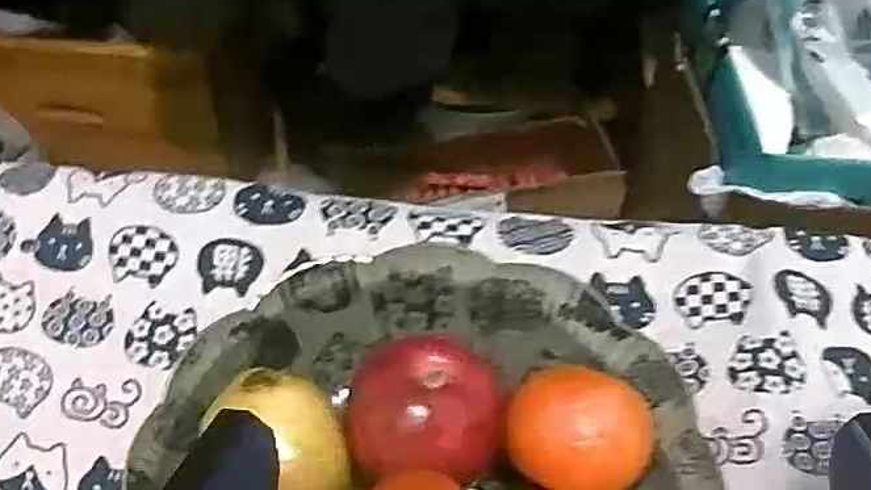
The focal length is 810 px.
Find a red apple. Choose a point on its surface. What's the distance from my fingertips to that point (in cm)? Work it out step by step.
Where the fingertips would meet: pixel (546, 410), depth ≈ 13.1 cm
Red apple: pixel (426, 401), depth ≈ 31.3 cm
Ahead = object depth - fingertip depth = 31.3 - 13.1 = 18.2 cm
Right of the fingertips ≈ -4.8 cm
Down from the fingertips ≈ 4.6 cm
Distance = sqrt(ahead^2 + right^2 + down^2) = sqrt(18.2^2 + (-4.8)^2 + 4.6^2) = 19.4 cm
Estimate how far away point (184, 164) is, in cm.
83.2
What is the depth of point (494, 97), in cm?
89.1
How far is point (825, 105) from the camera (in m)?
0.609
